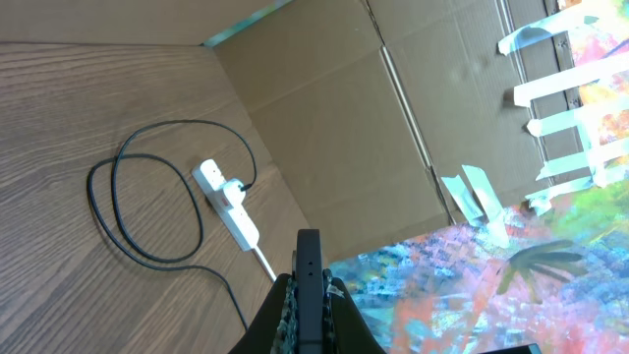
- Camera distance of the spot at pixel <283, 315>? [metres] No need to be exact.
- It's about 0.07 metres away.
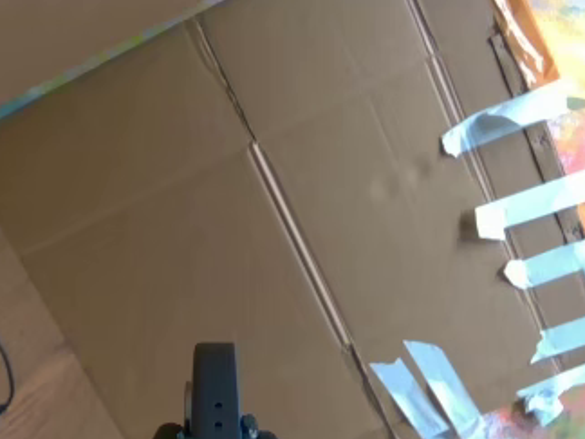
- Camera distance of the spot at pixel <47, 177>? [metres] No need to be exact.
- It's about 0.93 metres away.
